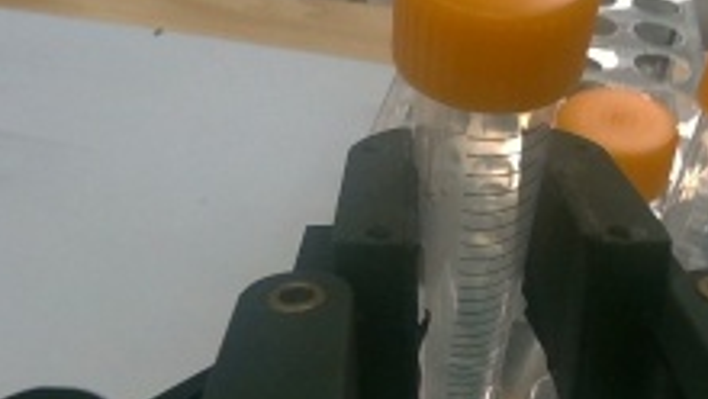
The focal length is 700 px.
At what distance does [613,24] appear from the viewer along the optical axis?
0.829 feet

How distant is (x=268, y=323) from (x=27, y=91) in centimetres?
32.6

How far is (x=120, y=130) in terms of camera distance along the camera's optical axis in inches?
12.93

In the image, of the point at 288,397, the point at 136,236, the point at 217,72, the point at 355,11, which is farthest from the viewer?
the point at 355,11

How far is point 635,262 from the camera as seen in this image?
0.242 feet

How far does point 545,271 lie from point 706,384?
2.9 centimetres

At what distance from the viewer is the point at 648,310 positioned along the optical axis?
0.248 feet

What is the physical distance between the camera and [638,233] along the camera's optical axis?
7.4 cm

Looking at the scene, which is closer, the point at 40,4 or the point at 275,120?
the point at 275,120

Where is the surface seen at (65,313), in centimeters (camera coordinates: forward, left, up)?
(25.2, 9.9, -3.9)

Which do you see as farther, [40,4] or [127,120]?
[40,4]

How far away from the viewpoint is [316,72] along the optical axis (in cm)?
36.3

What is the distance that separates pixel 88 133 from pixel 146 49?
72 mm

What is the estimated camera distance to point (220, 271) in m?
0.264

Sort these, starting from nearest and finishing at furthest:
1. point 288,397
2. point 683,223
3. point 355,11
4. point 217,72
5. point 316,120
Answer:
point 288,397, point 683,223, point 316,120, point 217,72, point 355,11

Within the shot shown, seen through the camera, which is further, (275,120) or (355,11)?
(355,11)

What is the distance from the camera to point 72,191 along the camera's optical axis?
298 mm

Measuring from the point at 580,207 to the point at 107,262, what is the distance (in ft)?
0.735

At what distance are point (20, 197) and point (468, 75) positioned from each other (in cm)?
27.4

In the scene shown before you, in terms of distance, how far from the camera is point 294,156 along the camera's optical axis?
31.4 centimetres

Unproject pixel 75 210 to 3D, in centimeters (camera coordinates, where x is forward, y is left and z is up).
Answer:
(29.0, 11.0, -0.4)

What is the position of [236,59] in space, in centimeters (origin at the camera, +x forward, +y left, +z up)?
(37.2, 6.0, 7.3)
